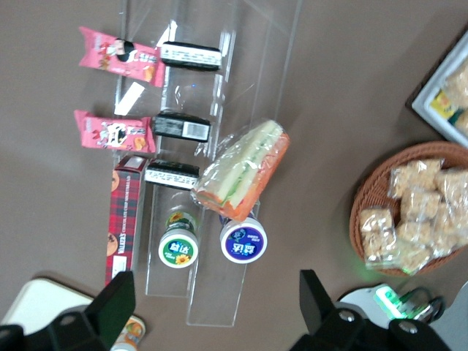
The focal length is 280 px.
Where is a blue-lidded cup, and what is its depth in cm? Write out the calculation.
Position in the image: (243, 240)
Edges: (221, 242), (266, 236)
Span in pixels = √((266 − 221)² + (242 − 236)²) = 45 px
True span ≈ 5.4 cm
Distance from the camera = focal length × true span ÷ span in pixels = 280 × 5.4 ÷ 45 = 33.6 cm
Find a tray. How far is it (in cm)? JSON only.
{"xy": [28, 300], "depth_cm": 58.4}
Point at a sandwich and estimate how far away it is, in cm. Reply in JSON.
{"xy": [245, 172], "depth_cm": 30.4}
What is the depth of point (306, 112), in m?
0.521
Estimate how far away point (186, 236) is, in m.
0.389
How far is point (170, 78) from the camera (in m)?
0.479
